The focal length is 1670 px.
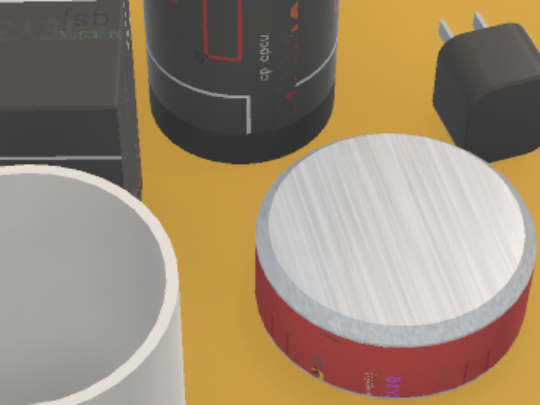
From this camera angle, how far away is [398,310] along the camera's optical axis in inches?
19.20

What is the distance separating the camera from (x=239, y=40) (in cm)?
53.1

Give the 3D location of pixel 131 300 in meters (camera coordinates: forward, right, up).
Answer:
(0.451, -0.038, -0.026)

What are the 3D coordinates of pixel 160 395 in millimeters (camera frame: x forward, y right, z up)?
(406, -27, -47)

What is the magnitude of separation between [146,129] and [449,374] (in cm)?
15.0

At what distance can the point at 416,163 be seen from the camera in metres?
0.53

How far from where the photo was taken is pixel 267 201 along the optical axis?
518mm

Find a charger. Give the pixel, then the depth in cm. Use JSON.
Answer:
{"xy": [493, 90], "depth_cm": 54.6}

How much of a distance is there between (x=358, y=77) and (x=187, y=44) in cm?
8.7

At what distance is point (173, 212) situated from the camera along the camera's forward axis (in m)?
0.56

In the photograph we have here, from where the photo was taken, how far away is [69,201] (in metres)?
0.43

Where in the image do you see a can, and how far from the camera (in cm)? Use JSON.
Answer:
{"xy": [393, 264], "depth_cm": 49.9}

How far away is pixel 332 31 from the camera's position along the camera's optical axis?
555 millimetres

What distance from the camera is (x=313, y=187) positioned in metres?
0.52
